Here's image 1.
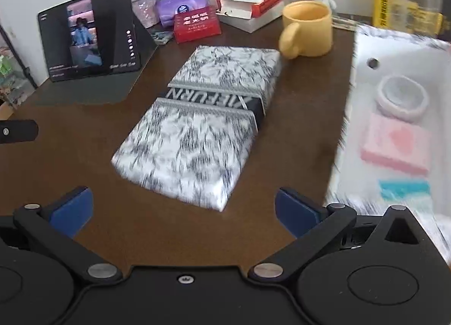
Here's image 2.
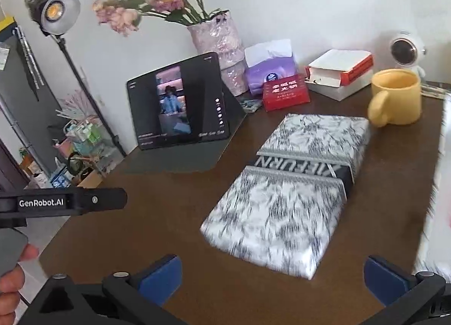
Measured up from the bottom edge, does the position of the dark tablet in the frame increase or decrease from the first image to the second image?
Decrease
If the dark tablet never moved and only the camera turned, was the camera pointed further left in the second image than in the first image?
Yes
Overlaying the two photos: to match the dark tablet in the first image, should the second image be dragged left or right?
Left
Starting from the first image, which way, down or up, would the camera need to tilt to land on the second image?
Up
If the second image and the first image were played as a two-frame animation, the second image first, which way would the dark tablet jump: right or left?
Left
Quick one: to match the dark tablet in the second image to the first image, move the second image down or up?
Up
